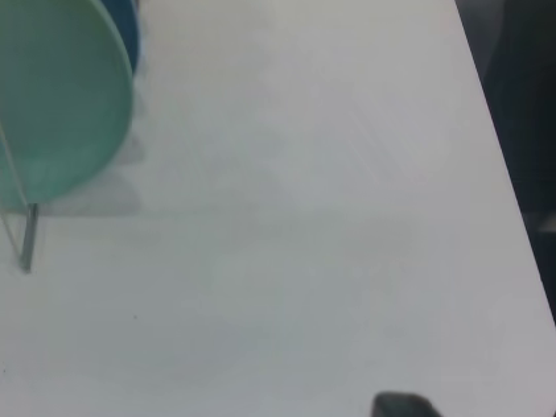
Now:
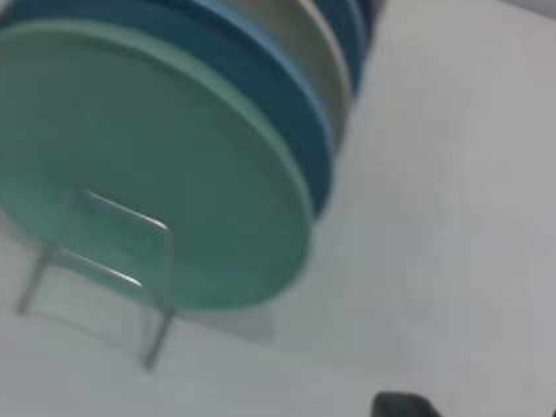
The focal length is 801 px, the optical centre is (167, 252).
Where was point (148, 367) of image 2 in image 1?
[26, 269]
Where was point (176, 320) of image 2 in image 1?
[41, 218]
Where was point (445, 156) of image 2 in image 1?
[252, 9]
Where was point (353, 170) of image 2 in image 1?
[171, 44]
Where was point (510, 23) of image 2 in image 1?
out of view
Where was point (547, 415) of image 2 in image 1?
[411, 199]
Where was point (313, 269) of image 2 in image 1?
[160, 138]
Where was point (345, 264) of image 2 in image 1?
[188, 126]
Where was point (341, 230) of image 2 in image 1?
[176, 97]
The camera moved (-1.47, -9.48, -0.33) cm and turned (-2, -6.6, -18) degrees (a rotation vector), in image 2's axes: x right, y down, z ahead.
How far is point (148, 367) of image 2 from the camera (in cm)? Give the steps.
Match in image 1: (26, 269)
Lens distortion: small
With the camera's turn undone = (26, 269) rotated by (2, 6.6, 18) degrees = (124, 212)
Disparity in y = 212 - 367 = -155 px
Pixels from centre = 212 - 252 = -40 px
Depth = (focal length × move down - pixels from centre × move ahead) / disparity = (801 × (-9.48) - (-40) × (-0.33)) / (-155) = (-7593.48 - 13.2) / (-155) = -7606.68 / (-155) = 49.1 cm
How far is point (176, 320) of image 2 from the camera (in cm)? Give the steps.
Match in image 1: (41, 218)
Lens distortion: small
With the camera's turn undone = (41, 218) rotated by (2, 6.6, 18) degrees = (153, 168)
Disparity in y = 168 - 320 = -152 px
Pixels from centre = 168 - 252 = -84 px
Depth = (focal length × move down - pixels from centre × move ahead) / disparity = (801 × (-9.48) - (-84) × (-0.33)) / (-152) = (-7593.48 - 27.72) / (-152) = -7621.2 / (-152) = 50.1 cm
